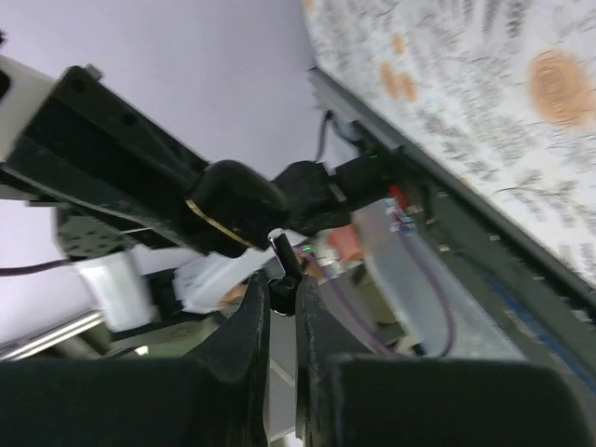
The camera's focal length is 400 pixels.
**Question:** What's the z-distance of the spot at pixel (546, 93) from the camera in cm?
**Answer:** 21.6 cm

**Question:** What's the z-distance of the spot at pixel (276, 149) from the camera in cm?
**Answer:** 81.6 cm

**Question:** What's the z-distance of the spot at pixel (257, 332) from the camera in cm?
**Answer:** 8.6 cm

**Question:** What's the z-distance of the spot at pixel (411, 290) from the camera in cm?
**Answer:** 71.3 cm

